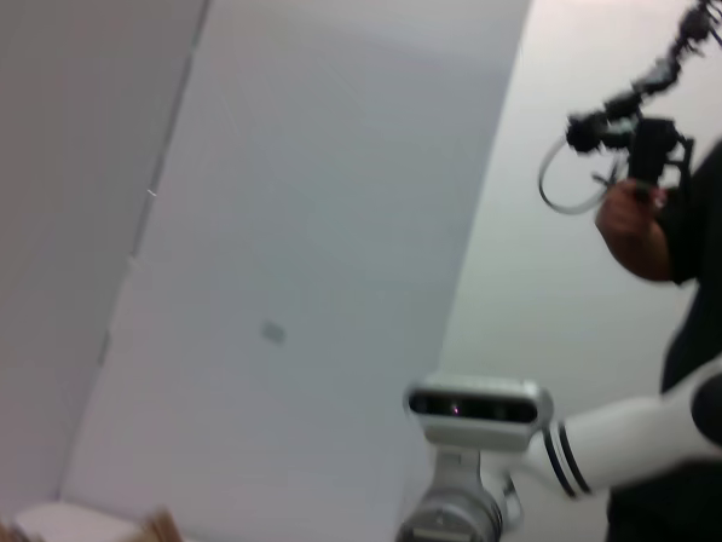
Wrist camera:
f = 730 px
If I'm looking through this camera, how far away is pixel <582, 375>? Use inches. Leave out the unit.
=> 52.5
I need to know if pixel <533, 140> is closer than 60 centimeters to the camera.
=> no
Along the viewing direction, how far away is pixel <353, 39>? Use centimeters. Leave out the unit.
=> 90.8
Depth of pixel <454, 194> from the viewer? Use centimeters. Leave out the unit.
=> 90.8
